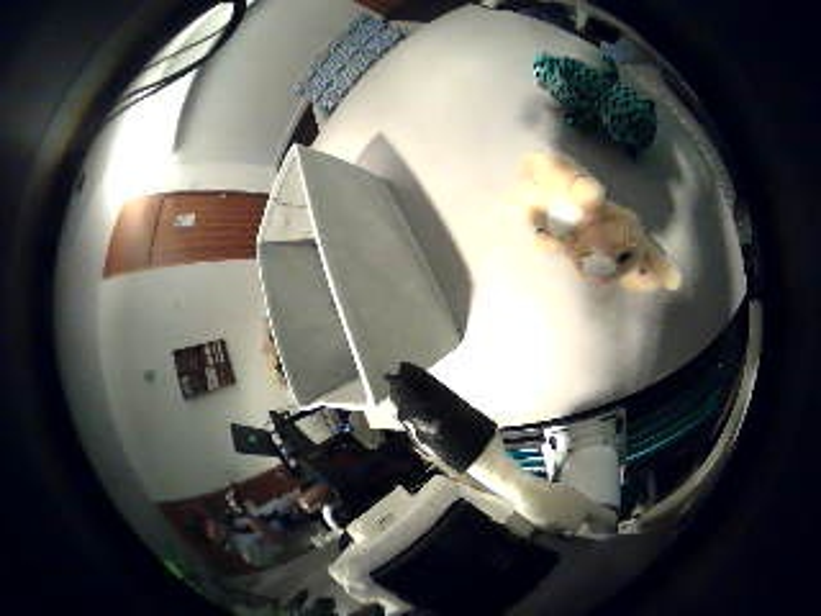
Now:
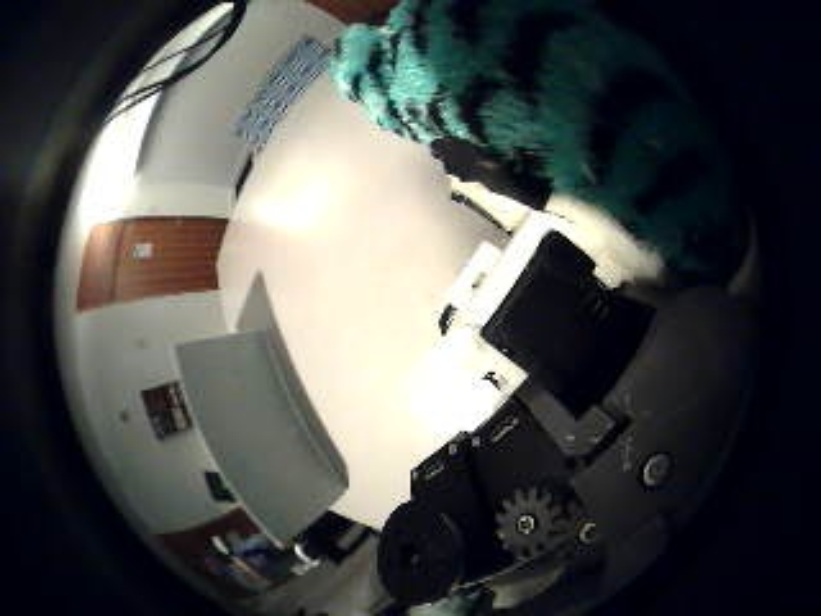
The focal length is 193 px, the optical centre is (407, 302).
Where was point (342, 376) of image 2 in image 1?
[492, 159]
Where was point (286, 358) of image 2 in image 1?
[409, 185]
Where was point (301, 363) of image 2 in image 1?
[435, 176]
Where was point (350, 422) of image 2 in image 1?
[497, 205]
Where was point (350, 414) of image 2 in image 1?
[498, 195]
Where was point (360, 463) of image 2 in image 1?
[500, 267]
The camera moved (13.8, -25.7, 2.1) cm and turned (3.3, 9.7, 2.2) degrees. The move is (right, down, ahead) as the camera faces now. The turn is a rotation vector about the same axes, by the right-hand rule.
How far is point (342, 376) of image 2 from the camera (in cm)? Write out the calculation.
Same point in image 1: (492, 159)
Lens distortion: too large to triangulate
Estimated depth ≈ 20.3 cm
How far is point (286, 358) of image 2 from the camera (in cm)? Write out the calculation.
Same point in image 1: (409, 185)
Lens distortion: too large to triangulate
Estimated depth ≈ 26.6 cm
